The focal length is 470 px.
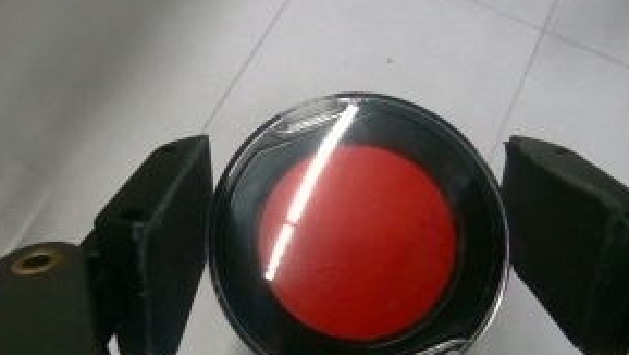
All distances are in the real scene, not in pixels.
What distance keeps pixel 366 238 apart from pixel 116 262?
43mm

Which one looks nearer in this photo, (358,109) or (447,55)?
(358,109)

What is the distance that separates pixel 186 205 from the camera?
0.291 feet

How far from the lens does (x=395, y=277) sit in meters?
0.086

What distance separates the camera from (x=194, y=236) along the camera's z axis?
94mm

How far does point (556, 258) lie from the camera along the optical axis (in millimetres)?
84

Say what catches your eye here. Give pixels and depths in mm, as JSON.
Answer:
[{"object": "round red-topped container", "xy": [360, 245], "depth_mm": 88}]

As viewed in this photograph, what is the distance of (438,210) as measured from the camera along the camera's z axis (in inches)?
3.51

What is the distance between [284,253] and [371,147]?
0.027 metres

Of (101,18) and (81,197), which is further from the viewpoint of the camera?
(101,18)

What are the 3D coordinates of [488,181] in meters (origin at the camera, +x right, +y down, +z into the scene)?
(0.033, 0.001, 0.090)

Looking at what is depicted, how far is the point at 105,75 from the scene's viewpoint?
0.173 meters

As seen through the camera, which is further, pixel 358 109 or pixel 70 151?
pixel 70 151

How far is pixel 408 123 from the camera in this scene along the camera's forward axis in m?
0.094

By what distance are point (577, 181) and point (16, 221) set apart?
0.521ft

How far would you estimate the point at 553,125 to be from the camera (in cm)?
16.9

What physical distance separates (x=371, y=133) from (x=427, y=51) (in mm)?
100

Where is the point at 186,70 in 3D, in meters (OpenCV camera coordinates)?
(-0.046, -0.038, 0.174)
